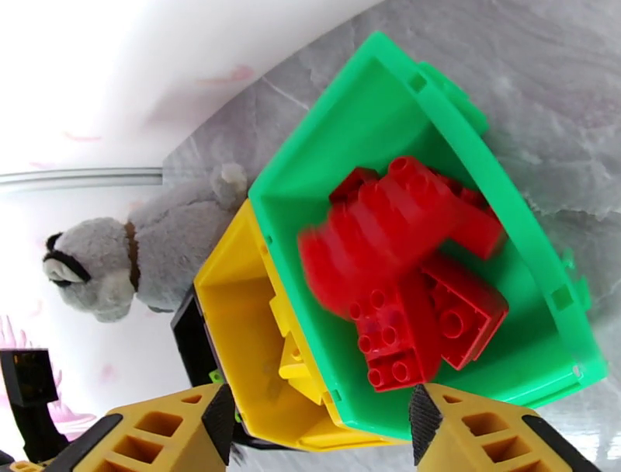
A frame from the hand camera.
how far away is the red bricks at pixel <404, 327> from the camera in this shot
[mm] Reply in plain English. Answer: Roughly 131 mm.
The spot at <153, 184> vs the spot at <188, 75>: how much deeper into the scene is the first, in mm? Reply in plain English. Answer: Something like 343 mm.
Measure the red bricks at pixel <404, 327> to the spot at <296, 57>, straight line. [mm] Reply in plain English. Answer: Estimated: 255 mm.
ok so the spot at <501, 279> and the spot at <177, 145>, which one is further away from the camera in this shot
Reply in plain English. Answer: The spot at <177, 145>, it's more distant.
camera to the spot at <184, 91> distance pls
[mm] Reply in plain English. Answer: Roughly 320 mm from the viewpoint.
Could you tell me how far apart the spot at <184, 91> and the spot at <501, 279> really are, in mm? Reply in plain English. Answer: Estimated: 354 mm.
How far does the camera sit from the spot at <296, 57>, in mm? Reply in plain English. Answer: That's 271 mm.
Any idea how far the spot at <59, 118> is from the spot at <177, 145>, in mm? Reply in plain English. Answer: I get 233 mm.
